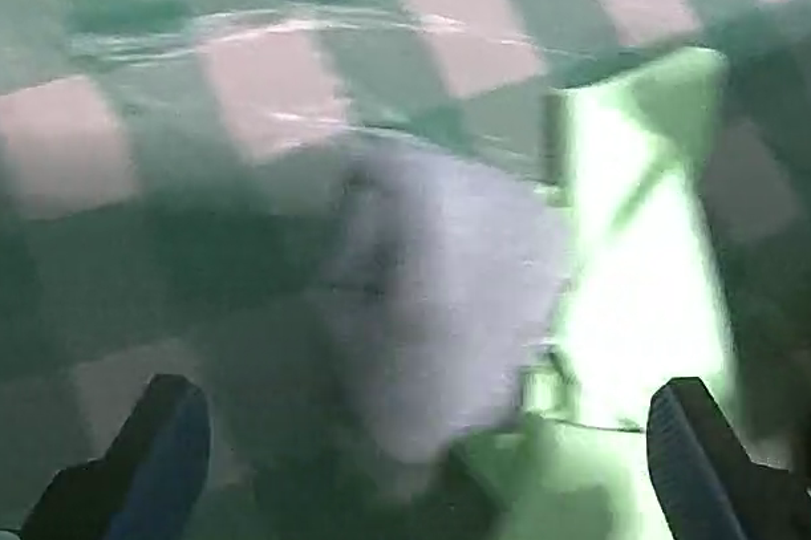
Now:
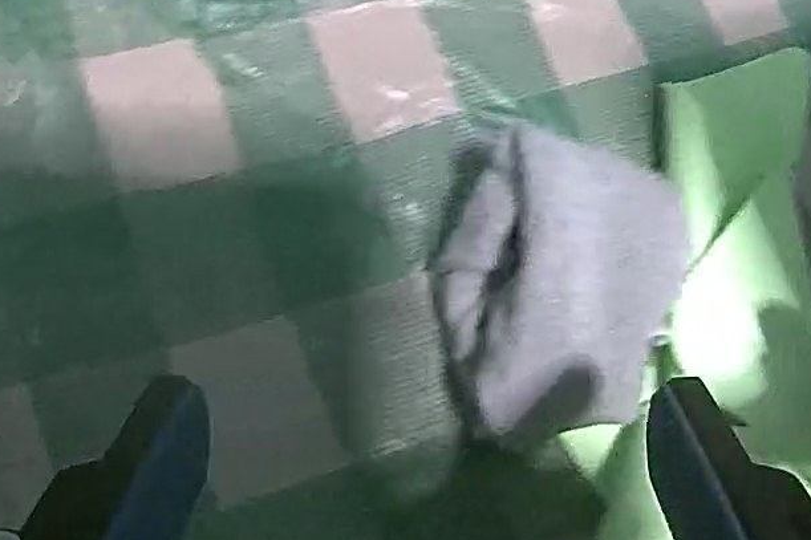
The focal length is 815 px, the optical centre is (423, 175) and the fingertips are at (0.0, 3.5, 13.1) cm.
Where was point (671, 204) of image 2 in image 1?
[544, 213]
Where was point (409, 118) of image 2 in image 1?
[299, 139]
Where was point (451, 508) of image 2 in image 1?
[344, 517]
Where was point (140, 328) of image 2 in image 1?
[44, 350]
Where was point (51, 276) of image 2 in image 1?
out of view
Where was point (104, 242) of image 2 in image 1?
[10, 270]
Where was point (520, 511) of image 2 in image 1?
[413, 519]
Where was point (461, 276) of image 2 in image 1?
[341, 291]
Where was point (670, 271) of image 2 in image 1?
[540, 281]
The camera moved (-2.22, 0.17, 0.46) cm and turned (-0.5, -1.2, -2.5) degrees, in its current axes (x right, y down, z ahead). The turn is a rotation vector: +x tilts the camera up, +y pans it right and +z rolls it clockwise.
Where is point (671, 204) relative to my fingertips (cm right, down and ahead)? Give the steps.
In image 1: (544, 213)
Lens distortion: small
With the camera's turn undone = (544, 213) rotated by (0.5, 1.2, 2.5) degrees = (560, 212)
Disparity in x = 560 - 671 = -111 px
Pixels from centre = 560 - 423 = 137 px
Depth = (focal length * move right - pixels from centre * move ahead) / disparity = (815 * (-2.22) - 137 * 0.46) / (-111) = (-1809.3 - 63.02) / (-111) = -1872.32 / (-111) = 16.9 cm
Right of the camera ~ 5.3 cm
Down from the camera ~ 0.6 cm
From the fingertips = (right, down, depth) - fingertips = (5.3, 0.6, 16.9) - (0.0, 3.5, 13.1) = (5.3, -2.9, 3.8) cm
Would closing now pinch that exact spot? no
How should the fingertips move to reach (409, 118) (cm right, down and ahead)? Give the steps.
In image 1: (299, 139)
Lens distortion: small
With the camera's turn undone = (299, 139) rotated by (0.5, 1.2, 2.5) degrees = (318, 127)
Disparity in x = 318 - 409 = -91 px
Pixels from centre = 318 - 423 = -105 px
Depth = (focal length * move right - pixels from centre * move ahead) / disparity = (815 * (-2.22) - (-105) * 0.46) / (-91) = (-1809.3 - (-48.3)) / (-91) = -1761 / (-91) = 19.4 cm
Right of the camera = (x - centre x) * depth / focal length = (409 - 423) * 19.4 / 815 = -0.3 cm
Down from the camera = (y - centre y) * depth / focal length = (118 - 175) * 19.4 / 815 = -1.4 cm
From the fingertips = (right, down, depth) - fingertips = (-0.3, -1.4, 19.4) - (0.0, 3.5, 13.1) = (-0.3, -4.9, 6.3) cm
Would closing now pinch that exact spot? no
